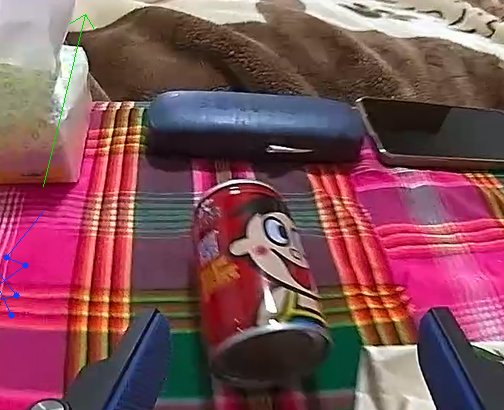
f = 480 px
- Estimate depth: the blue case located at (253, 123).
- About 0.307 m.
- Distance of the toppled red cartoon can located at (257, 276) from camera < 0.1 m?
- Nope.
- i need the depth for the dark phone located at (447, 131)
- About 0.359 m.
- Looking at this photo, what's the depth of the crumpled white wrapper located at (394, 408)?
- About 0.179 m.
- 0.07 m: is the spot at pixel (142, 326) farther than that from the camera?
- Yep.
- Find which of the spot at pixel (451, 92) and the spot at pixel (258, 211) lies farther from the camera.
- The spot at pixel (451, 92).
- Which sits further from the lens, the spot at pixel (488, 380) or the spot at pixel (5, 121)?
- The spot at pixel (5, 121).
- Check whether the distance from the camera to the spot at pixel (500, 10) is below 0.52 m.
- Nope.
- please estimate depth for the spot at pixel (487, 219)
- About 0.298 m.
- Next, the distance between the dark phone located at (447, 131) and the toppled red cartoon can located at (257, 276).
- About 0.248 m.
